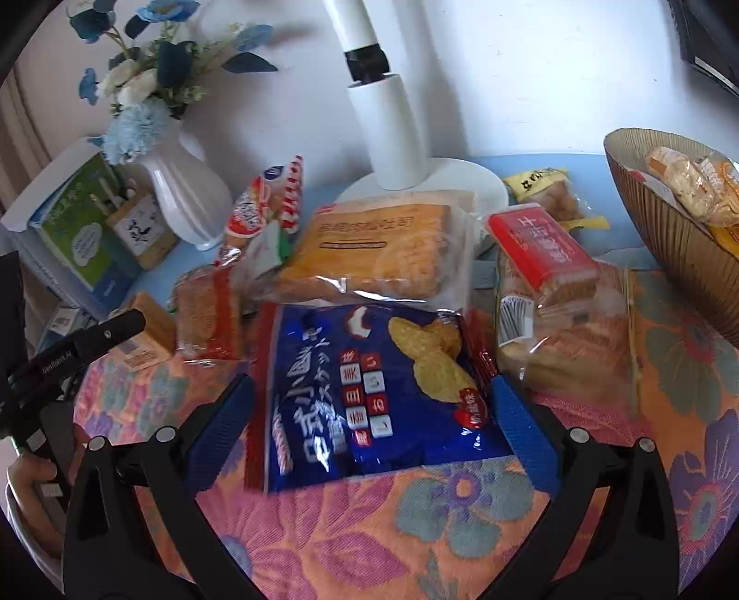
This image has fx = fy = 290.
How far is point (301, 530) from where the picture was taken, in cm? I'd say 10.2 centimeters.
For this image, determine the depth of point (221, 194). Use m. Looks like 0.307 meters.
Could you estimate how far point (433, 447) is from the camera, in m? Roughly 0.100 meters.
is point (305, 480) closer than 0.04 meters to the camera No.
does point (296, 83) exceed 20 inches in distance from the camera No.
